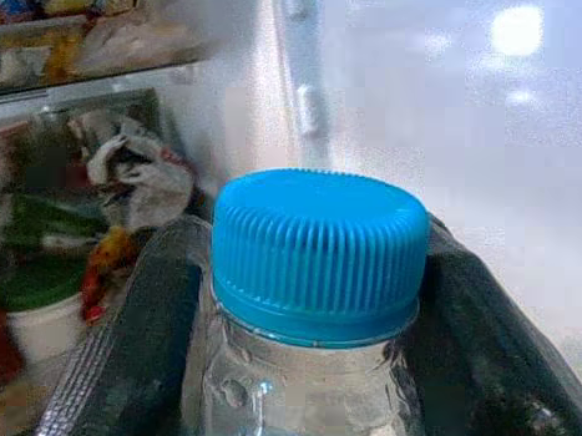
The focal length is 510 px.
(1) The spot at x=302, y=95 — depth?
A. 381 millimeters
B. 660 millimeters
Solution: A
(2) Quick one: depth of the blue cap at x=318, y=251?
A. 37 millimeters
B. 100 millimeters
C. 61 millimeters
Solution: C
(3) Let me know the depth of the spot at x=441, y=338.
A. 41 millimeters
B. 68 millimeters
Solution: B
